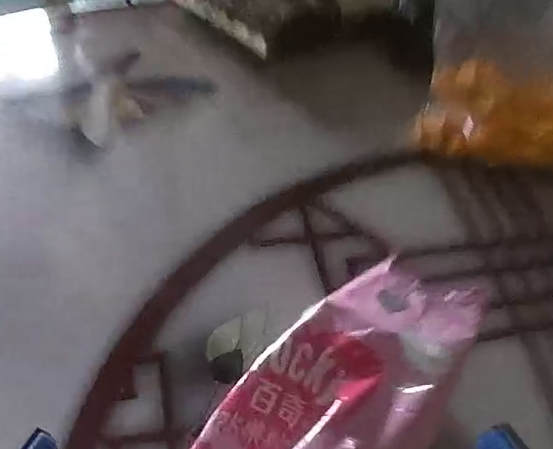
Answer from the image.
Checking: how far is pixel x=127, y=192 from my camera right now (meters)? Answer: The depth is 0.234m.
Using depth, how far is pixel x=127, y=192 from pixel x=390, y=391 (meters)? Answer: Estimated: 0.156m.
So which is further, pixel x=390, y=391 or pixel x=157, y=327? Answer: Pixel x=157, y=327 is deeper.
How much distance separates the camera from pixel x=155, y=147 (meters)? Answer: Somewhere near 0.257m.
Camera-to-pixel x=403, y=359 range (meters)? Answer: Its depth is about 0.136m.
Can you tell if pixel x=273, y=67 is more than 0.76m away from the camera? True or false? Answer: False.
